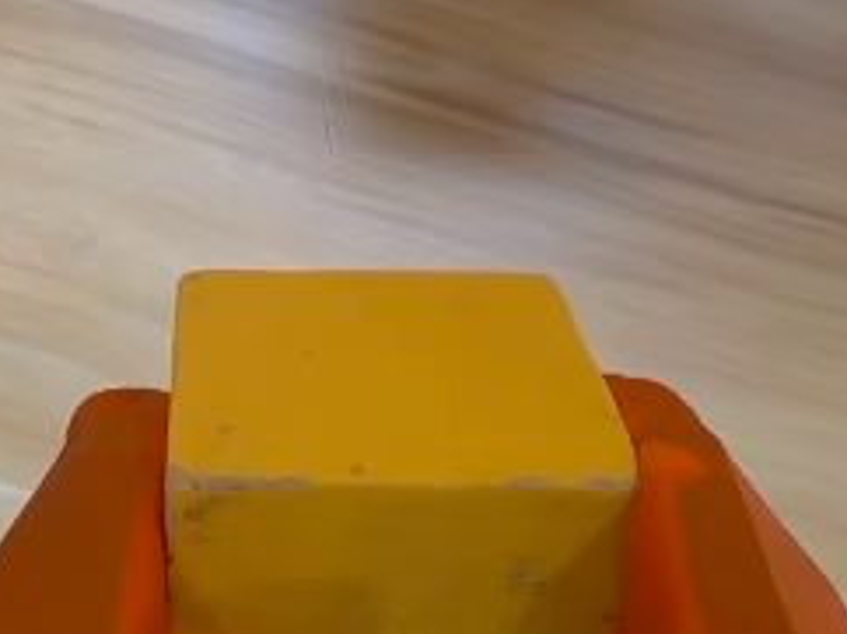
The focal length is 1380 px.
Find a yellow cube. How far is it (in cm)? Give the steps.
Location: (397, 446)
Edge pixels: (169, 521), (624, 521)
Size in the image = 624 − 169 = 455 px
Physical size ≈ 4.0 cm
Depth = focal length × physical size / size in the image = 1380 × 4.0 / 455 = 12.1 cm
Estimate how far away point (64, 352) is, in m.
0.24
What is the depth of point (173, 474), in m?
0.12
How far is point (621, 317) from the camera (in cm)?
22.8
